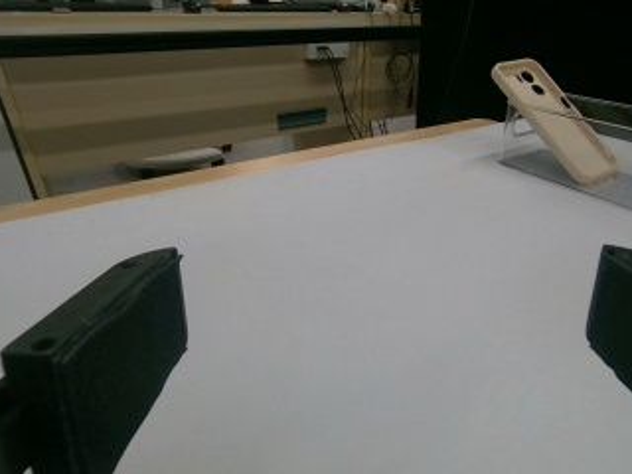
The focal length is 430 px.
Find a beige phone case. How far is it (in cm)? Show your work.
Location: (553, 121)
Edges: (506, 61), (602, 179)
Span in pixels = √((602 − 506)² + (179 − 61)²) = 152 px
True span ≈ 17.3 cm
Distance from the camera = focal length × true span / span in pixels = 430 × 17.3 / 152 = 48.9 cm
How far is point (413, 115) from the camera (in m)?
1.923
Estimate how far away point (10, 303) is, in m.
0.269
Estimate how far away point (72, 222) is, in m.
0.366
